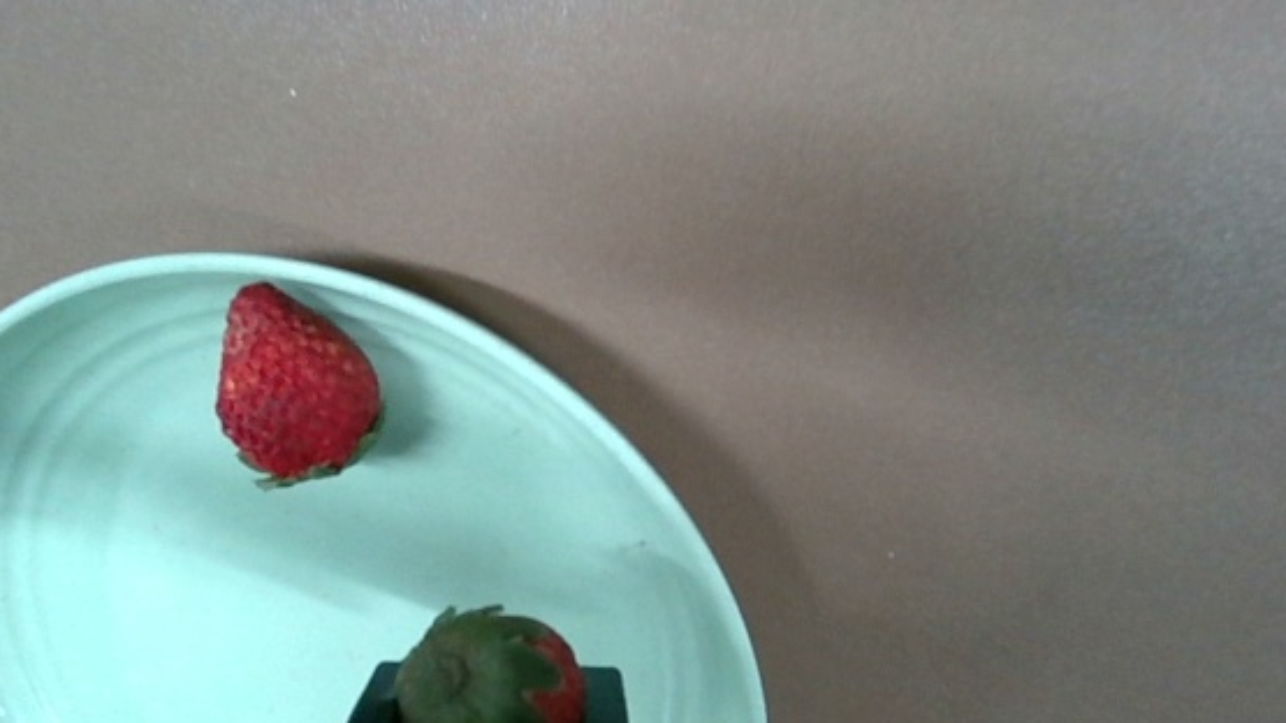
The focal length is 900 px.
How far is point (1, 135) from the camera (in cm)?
18.7
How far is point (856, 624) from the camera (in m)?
0.19
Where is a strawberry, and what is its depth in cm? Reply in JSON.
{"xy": [492, 712], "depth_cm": 13.5}
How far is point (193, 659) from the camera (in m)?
0.22
